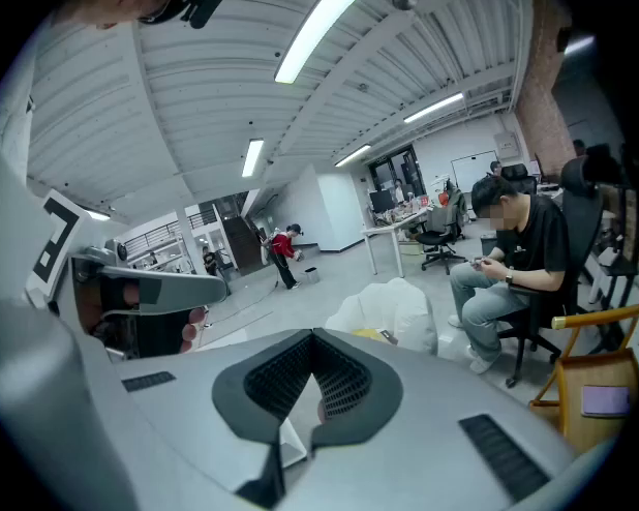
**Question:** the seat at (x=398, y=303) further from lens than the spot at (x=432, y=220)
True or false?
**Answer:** false

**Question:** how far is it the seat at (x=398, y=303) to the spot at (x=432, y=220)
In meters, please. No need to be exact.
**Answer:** 1.78 m

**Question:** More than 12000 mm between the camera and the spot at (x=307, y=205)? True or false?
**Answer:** false

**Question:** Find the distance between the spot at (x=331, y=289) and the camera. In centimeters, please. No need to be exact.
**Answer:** 252 cm

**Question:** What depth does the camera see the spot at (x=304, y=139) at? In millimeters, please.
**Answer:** 2860 mm

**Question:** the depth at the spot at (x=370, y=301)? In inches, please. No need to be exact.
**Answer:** 46 in

